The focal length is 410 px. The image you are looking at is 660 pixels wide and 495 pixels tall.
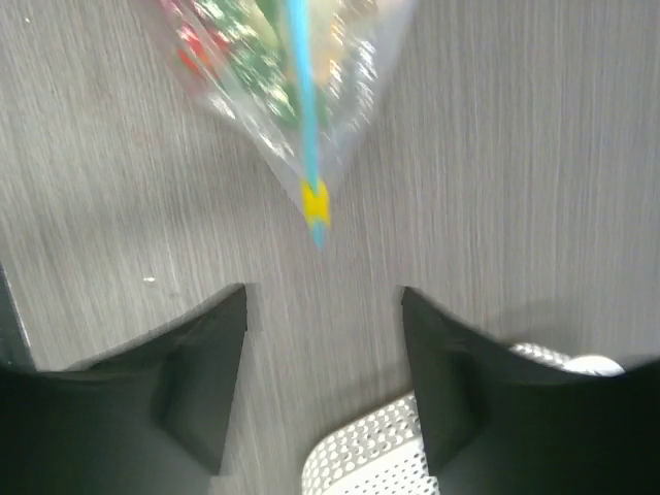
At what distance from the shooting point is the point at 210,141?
1.026ft

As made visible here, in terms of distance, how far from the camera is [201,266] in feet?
1.091

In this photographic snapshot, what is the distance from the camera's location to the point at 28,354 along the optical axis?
1.021 feet

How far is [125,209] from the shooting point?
1.005ft

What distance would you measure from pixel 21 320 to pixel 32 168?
115 millimetres

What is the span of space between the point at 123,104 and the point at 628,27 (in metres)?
0.476

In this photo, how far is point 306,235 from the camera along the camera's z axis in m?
0.353

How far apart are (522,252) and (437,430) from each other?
378 mm

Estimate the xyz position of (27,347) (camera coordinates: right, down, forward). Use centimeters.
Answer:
(-23.6, 7.8, 31.0)

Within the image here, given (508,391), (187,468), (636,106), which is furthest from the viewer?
(636,106)

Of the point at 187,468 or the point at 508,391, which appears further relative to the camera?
the point at 187,468

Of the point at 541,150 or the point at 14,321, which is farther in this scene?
the point at 541,150

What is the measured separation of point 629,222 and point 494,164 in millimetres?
204

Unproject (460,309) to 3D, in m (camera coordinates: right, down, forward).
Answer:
(0.134, 0.065, 0.418)

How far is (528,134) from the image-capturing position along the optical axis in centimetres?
39.5

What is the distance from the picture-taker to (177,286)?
0.330m

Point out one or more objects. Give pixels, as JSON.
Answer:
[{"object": "small yellow slider", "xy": [314, 201]}]

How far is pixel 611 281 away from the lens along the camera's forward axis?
0.472 m
